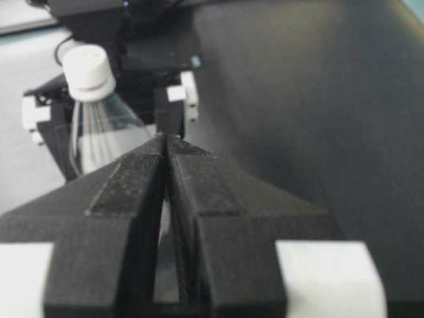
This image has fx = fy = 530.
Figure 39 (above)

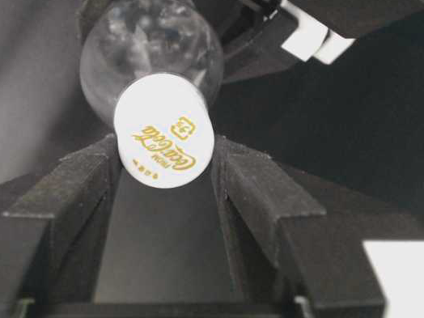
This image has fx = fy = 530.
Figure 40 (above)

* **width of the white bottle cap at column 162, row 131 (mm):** 28
